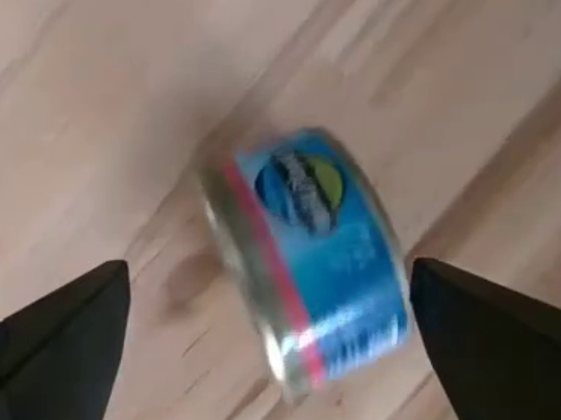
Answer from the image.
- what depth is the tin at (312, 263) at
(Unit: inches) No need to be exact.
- 6 inches
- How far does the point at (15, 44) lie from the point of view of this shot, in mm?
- 188 millimeters
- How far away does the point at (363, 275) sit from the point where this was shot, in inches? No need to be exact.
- 6 inches
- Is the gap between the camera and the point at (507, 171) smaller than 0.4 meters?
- yep
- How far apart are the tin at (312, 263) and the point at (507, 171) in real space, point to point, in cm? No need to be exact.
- 12 centimeters
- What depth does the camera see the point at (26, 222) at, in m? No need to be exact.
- 0.20 meters
